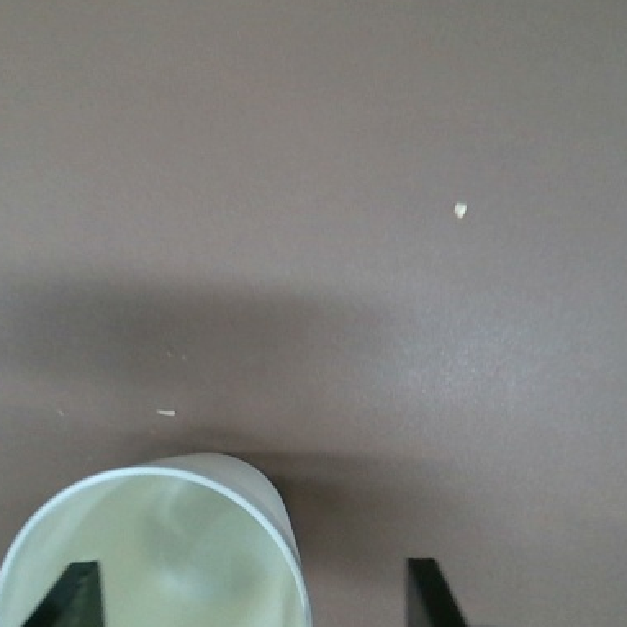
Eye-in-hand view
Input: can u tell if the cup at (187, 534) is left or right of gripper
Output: left
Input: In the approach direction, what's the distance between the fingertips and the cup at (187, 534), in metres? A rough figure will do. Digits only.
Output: 0.06
